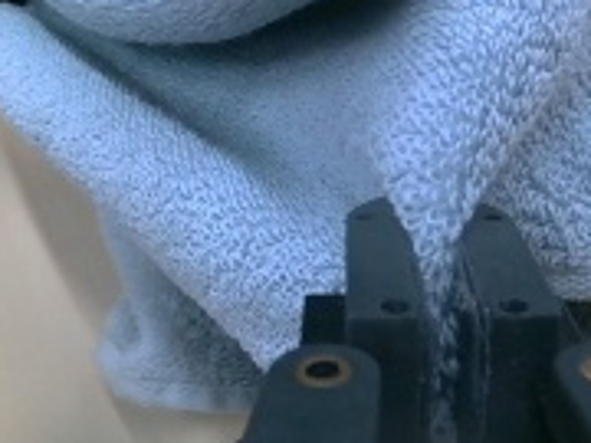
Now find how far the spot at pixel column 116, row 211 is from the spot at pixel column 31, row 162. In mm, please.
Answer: 132 mm
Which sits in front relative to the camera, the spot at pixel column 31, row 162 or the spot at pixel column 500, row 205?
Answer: the spot at pixel column 500, row 205
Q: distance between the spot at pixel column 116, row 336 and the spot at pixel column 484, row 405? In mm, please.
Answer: 132 mm
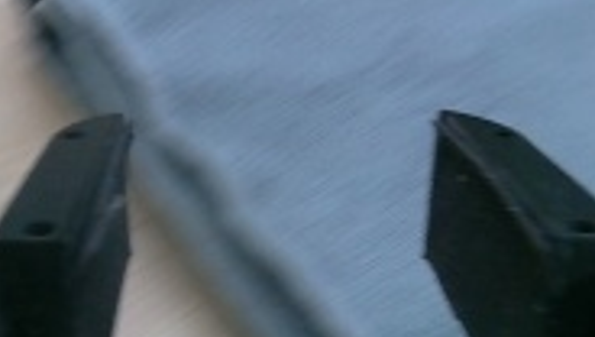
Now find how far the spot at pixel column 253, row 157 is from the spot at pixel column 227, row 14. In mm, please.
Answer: 68 mm
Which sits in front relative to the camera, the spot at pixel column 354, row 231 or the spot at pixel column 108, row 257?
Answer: the spot at pixel column 108, row 257
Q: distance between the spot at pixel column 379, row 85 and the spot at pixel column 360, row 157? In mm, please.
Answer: 40 mm
